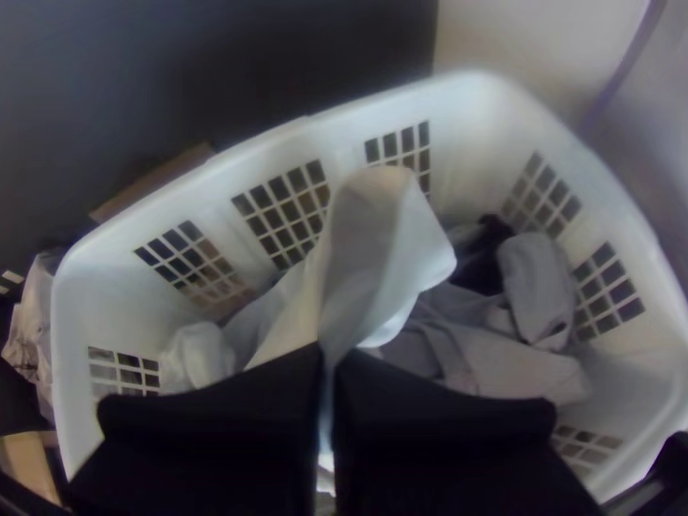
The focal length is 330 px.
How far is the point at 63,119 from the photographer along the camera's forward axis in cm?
36.3

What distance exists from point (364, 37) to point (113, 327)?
2.441 ft

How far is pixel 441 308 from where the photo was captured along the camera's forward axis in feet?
0.969

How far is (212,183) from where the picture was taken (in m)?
0.291

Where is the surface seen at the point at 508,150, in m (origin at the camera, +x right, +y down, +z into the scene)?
(0.184, -0.119, 0.321)

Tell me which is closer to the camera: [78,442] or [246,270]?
[78,442]

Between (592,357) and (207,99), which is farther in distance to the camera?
(207,99)

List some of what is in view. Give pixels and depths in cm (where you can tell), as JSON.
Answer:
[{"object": "rumpled grey cloth", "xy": [539, 277], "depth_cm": 27.4}, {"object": "pale greyish cloth", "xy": [509, 362], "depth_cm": 24.1}, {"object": "black cloth", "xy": [483, 263], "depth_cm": 35.4}, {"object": "white cloth", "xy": [376, 240]}]

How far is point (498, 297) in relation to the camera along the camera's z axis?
0.930ft

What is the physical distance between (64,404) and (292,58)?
0.688 meters

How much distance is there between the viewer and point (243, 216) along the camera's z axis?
34.0cm

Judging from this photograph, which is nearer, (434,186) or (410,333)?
(410,333)

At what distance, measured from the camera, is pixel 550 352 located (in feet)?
0.783

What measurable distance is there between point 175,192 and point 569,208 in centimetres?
39.0

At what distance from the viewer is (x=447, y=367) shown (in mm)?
258

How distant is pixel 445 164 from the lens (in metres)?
0.384

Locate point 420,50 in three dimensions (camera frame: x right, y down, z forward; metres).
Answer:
(0.217, -0.565, 0.753)

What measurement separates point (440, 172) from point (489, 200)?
7.2 centimetres
